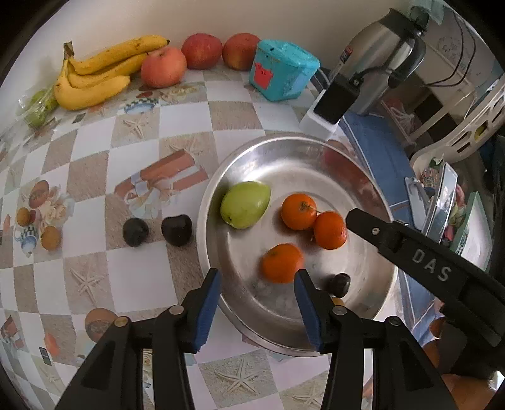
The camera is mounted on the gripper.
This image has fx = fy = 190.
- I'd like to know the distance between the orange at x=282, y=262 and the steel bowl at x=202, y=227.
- I'd say 7.4 centimeters.
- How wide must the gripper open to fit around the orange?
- 4.0 centimeters wide.
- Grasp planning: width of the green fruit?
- Around 3.8 centimeters across.
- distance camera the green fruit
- The green fruit sits about 16.5 centimeters away.
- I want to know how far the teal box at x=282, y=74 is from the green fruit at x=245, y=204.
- About 20.1 centimeters, straight-line.
